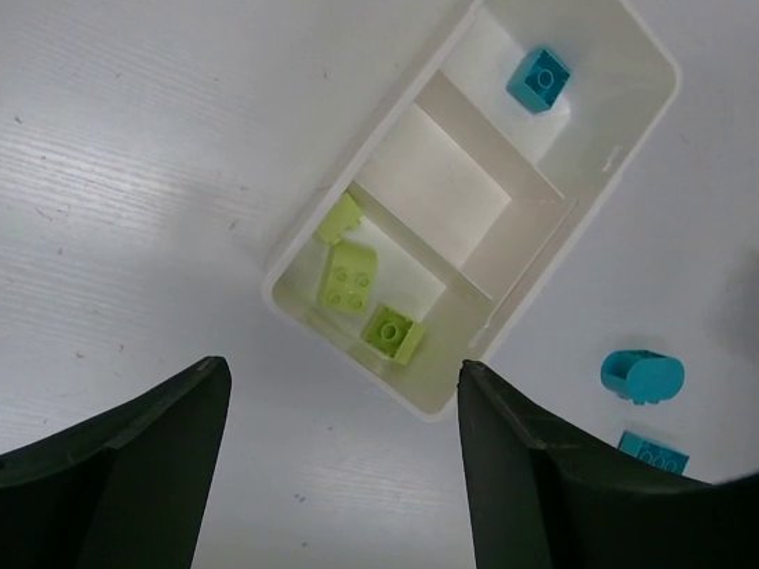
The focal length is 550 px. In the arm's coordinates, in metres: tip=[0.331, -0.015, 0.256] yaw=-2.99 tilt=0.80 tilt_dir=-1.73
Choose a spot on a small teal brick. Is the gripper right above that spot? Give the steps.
Small teal brick: pixel (537, 83)
Going straight down, the gripper lands at: (242, 291)
Error right in the image ≈ 0.211 m
Error up in the image ≈ 0.151 m
Image right, in the arm's axes = (cos(yaw), sin(yaw)) = (cos(-2.99), sin(-2.99)) = (-0.989, -0.151)
Image up, in the arm's axes = (-sin(yaw), cos(yaw)) = (0.151, -0.989)
Move = error right · image right + error up · image up = 0.211 · (-0.989, -0.151) + 0.151 · (0.151, -0.989) = (-0.186, -0.181) m
Target = tip + move = (0.331, -0.015) + (-0.186, -0.181) = (0.145, -0.196) m
Length of the move = √((-0.186)² + (-0.181)²) = 0.260 m
Lined up (within 0.02 m)? 0.260 ≥ 0.02, so no
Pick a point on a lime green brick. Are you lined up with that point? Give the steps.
Lime green brick: pixel (351, 264)
Going straight down, the gripper lands at: (242, 291)
Error right in the image ≈ 0.072 m
Error up in the image ≈ 0.019 m
Image right, in the arm's axes = (cos(yaw), sin(yaw)) = (cos(-2.99), sin(-2.99)) = (-0.989, -0.151)
Image up, in the arm's axes = (-sin(yaw), cos(yaw)) = (0.151, -0.989)
Move = error right · image right + error up · image up = 0.072 · (-0.989, -0.151) + 0.019 · (0.151, -0.989) = (-0.068, -0.030) m
Target = tip + move = (0.331, -0.015) + (-0.068, -0.030) = (0.263, -0.045) m
Length of the move = √((-0.068)² + (-0.030)²) = 0.074 m
Lined up (within 0.02 m)? 0.074 ≥ 0.02, so no
